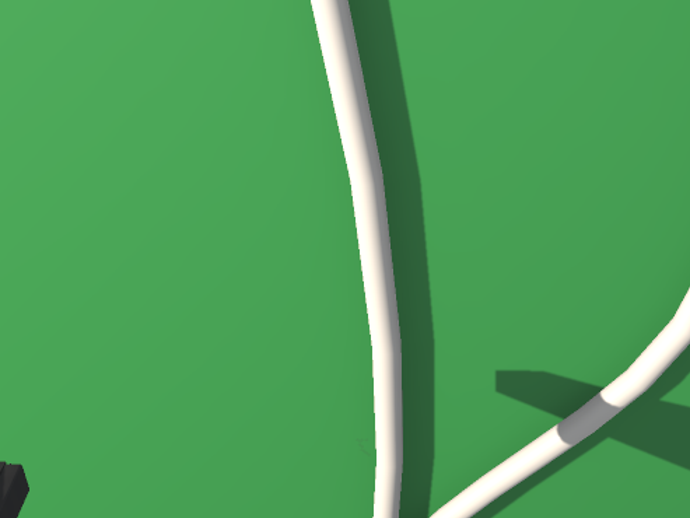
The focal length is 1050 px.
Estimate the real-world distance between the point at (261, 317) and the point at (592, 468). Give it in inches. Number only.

2.5

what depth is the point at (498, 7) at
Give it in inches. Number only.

5.2

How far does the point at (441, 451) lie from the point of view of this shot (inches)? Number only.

7.0

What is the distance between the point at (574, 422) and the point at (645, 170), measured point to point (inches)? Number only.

1.8

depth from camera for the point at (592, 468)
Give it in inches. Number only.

7.0

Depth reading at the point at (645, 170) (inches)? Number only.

5.7

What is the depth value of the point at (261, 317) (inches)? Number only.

6.4

